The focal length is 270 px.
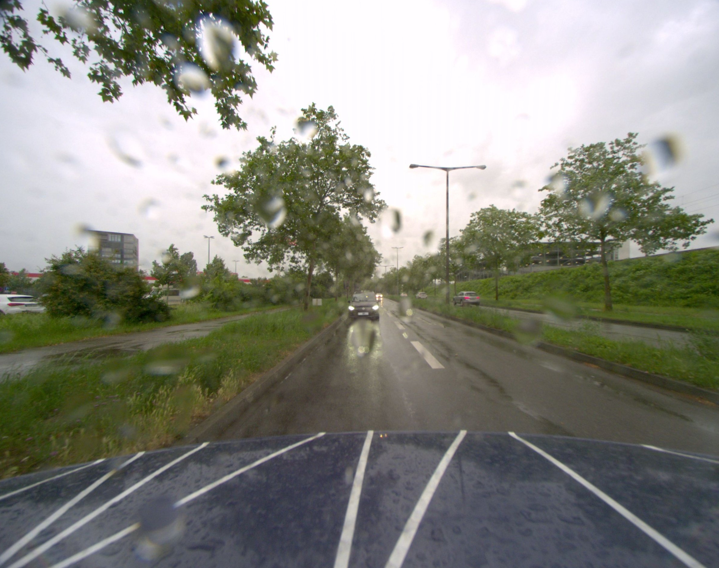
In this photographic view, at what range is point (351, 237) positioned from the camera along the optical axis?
92.3 ft

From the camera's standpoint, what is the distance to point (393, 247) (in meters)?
53.2

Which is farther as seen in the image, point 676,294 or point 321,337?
point 676,294

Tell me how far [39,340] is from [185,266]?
62.3 ft

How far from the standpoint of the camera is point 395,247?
5320 centimetres

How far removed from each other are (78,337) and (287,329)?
7.42 m

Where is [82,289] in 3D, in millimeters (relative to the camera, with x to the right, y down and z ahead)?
(-11562, 241, 12030)

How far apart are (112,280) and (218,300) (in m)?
8.90

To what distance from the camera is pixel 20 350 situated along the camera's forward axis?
8121mm

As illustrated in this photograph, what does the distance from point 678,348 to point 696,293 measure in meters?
27.1

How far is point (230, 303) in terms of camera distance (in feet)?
71.5

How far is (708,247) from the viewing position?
1076 inches

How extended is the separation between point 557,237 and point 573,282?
2430 cm

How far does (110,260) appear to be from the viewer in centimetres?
1334

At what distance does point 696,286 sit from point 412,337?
1116 inches

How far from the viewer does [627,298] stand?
2619cm

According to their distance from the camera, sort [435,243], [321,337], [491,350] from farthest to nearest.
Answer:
[435,243], [321,337], [491,350]

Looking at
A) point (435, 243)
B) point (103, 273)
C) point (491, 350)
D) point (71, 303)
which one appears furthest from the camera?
point (435, 243)

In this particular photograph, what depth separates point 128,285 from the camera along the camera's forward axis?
1315cm

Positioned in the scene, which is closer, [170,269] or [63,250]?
[63,250]

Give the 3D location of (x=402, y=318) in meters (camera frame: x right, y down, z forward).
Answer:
(2.62, 2.10, 16.10)

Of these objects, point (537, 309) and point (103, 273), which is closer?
point (103, 273)

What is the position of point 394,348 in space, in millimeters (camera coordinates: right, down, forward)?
(1035, 1906, 7971)
